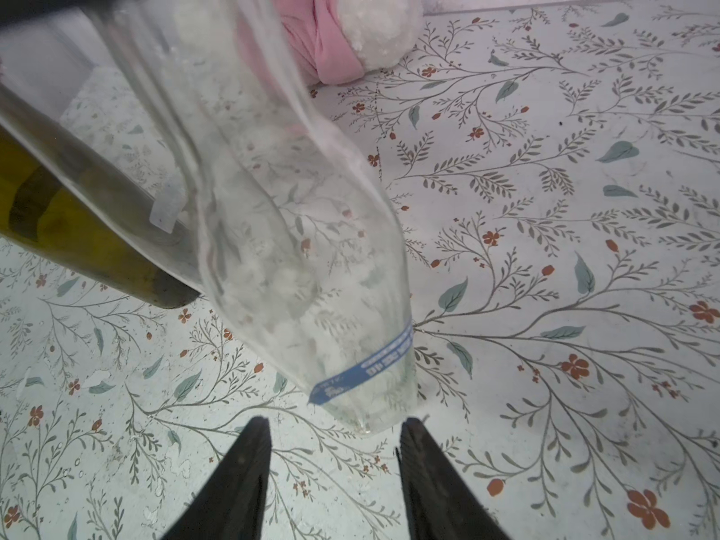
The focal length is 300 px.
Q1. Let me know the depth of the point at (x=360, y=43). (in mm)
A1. about 310 millimetres

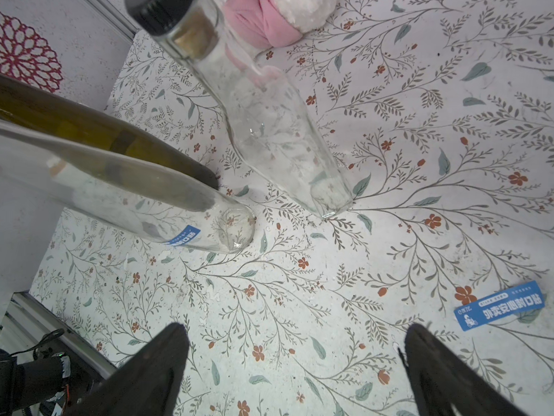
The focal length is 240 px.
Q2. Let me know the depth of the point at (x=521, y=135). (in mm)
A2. about 239 millimetres

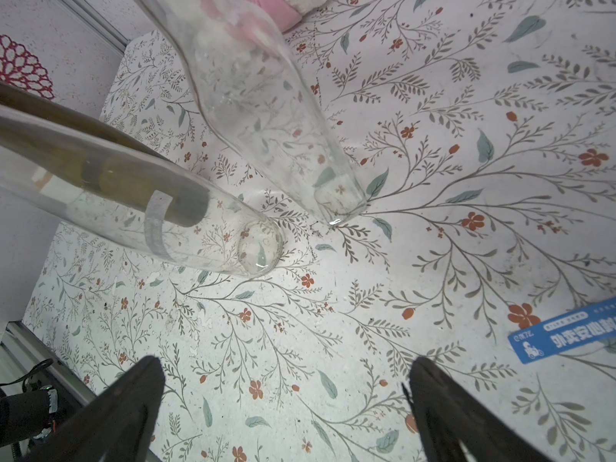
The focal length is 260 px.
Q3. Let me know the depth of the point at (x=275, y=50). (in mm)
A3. about 124 millimetres

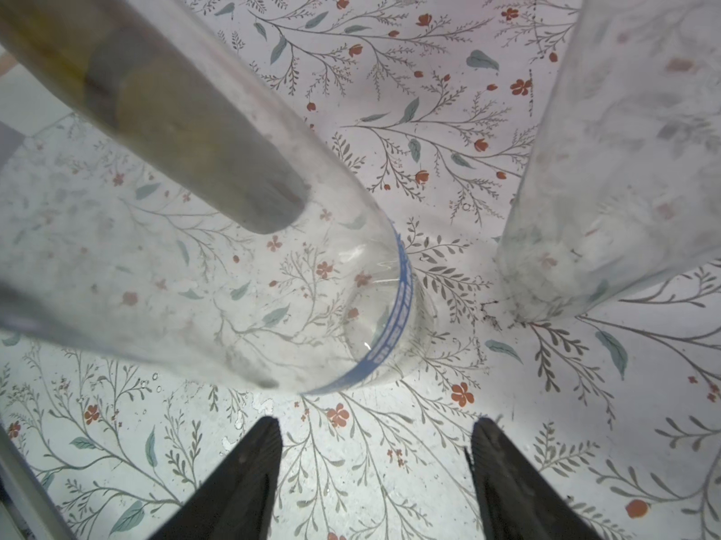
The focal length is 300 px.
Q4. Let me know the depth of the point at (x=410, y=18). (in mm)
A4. about 309 millimetres

